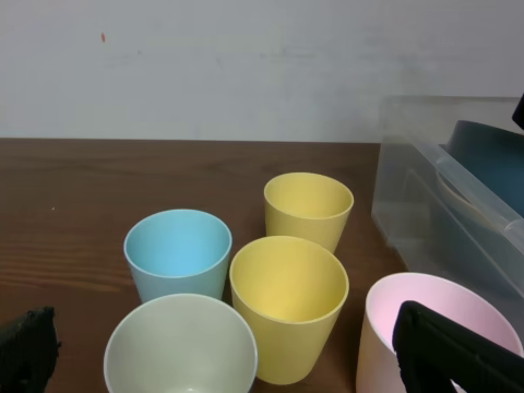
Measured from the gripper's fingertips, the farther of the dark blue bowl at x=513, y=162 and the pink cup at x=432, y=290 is the dark blue bowl.
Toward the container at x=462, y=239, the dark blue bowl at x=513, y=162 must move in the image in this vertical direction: down.
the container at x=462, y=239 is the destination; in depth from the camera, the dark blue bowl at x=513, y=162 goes closer
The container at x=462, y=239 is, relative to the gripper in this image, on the right.
